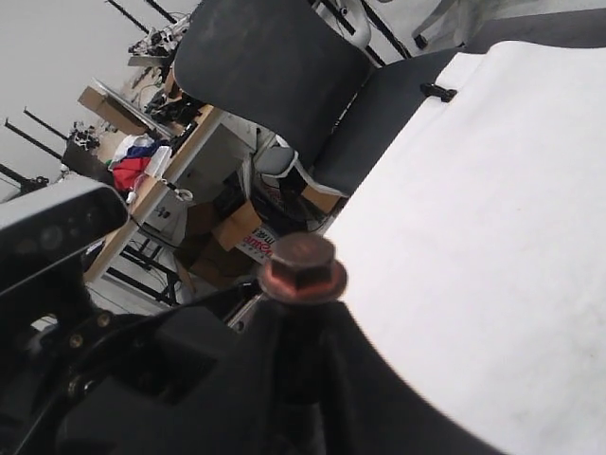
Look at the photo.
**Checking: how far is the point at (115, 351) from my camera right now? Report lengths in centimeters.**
about 17 cm

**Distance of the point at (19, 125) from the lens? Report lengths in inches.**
about 142 in

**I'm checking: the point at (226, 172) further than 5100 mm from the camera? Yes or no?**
no

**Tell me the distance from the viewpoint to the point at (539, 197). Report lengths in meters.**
about 0.48 m

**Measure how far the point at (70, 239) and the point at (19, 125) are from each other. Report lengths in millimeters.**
about 4069 mm

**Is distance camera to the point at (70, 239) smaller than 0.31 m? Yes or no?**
yes

